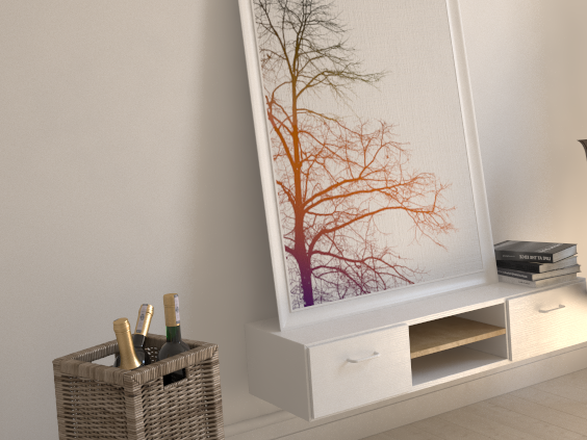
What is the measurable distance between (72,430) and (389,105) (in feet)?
4.54

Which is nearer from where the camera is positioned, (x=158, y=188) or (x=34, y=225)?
(x=34, y=225)

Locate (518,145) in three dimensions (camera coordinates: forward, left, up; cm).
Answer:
(333, -82, 27)

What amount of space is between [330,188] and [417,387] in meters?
0.63

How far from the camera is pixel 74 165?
245 centimetres

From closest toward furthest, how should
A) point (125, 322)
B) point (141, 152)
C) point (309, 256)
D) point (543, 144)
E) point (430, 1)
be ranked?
point (125, 322)
point (141, 152)
point (309, 256)
point (430, 1)
point (543, 144)

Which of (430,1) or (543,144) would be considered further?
(543,144)

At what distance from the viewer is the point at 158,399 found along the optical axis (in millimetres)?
2104

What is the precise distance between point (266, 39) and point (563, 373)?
1.76 meters

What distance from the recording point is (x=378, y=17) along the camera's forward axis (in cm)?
289

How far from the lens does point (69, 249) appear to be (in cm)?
246

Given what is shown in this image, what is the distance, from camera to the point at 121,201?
8.29 feet

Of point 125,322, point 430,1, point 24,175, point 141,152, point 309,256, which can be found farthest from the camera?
point 430,1

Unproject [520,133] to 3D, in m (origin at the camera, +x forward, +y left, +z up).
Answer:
(3.33, -0.82, 0.31)

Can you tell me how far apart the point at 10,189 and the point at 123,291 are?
0.42m

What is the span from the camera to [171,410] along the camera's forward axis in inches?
83.2

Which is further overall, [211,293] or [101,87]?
[211,293]

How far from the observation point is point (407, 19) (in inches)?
116

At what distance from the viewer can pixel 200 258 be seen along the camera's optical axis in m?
2.67

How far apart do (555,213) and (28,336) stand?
6.53 ft

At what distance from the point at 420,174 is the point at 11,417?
1.42 metres

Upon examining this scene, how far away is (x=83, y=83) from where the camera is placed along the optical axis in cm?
244

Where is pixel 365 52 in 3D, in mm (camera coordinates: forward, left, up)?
(2853, -227, 526)
